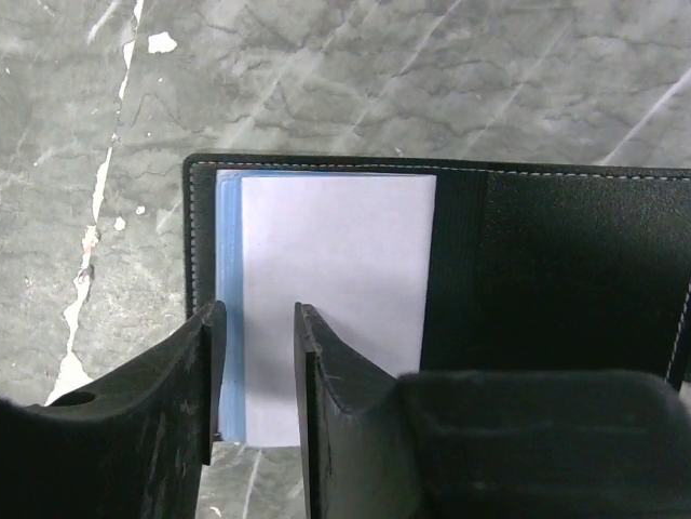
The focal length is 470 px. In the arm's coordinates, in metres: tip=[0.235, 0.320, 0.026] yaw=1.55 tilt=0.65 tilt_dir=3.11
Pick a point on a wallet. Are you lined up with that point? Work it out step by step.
Wallet: at (576, 248)
Where the gripper would land if lowered straight down: (260, 303)
Error right in the picture ≈ 0.111 m
Error up in the picture ≈ 0.018 m
Picture right, in the arm's axes = (cos(yaw), sin(yaw)) = (cos(1.55), sin(1.55)) = (0.021, 1.000)
Picture up, in the arm's axes = (-sin(yaw), cos(yaw)) = (-1.000, 0.021)
Move = error right * picture right + error up * picture up = 0.111 * (0.021, 1.000) + 0.018 * (-1.000, 0.021) = (-0.016, 0.111) m
Goal = tip + move = (0.235, 0.320) + (-0.016, 0.111) = (0.219, 0.431) m
Length of the move = sqrt((-0.016)^2 + 0.111^2) = 0.112 m
Lined up (within 0.02 m)? 0.112 >= 0.02, so no
